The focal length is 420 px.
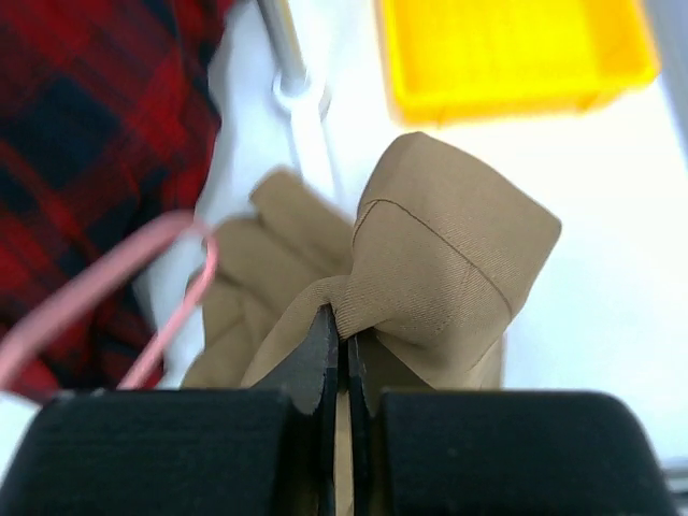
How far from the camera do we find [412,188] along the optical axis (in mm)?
129

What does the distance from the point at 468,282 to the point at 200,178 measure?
32.3 cm

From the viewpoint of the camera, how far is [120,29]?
0.26m

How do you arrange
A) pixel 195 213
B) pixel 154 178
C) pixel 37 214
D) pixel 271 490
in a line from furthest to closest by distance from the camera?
pixel 195 213
pixel 154 178
pixel 37 214
pixel 271 490

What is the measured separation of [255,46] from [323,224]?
0.804ft

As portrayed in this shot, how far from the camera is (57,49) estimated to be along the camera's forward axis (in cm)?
23.2

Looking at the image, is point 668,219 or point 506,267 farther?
point 668,219

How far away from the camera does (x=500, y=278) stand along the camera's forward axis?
12.8cm

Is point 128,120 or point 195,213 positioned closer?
point 128,120

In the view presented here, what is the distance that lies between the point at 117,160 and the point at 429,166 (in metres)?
0.23

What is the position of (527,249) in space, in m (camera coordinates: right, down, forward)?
(0.057, -0.004, 0.133)

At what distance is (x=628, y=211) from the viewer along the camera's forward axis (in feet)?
1.39

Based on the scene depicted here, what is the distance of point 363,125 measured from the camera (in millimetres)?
455

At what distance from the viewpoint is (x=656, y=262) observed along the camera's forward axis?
41.0 cm

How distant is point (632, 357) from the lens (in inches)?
15.30

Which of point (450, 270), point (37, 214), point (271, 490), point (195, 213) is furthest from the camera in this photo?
point (195, 213)

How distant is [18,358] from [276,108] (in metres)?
0.33

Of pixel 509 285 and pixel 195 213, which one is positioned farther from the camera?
pixel 195 213

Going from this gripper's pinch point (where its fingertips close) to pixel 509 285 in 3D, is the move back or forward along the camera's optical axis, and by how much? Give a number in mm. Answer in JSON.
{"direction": "back", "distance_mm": 20}

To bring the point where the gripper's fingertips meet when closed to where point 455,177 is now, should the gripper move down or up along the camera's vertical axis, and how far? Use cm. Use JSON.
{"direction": "up", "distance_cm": 4.6}

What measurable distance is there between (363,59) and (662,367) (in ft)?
1.43

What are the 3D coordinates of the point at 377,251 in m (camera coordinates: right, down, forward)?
(0.009, -0.003, 0.122)

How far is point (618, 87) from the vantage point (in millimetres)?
388

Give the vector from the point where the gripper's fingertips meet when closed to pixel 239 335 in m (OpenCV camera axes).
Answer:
(-0.097, 0.047, 0.232)

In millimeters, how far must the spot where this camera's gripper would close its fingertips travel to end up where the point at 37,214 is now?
205

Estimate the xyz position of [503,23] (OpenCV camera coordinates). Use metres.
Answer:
(0.176, -0.272, 0.473)

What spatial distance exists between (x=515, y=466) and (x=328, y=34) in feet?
1.75
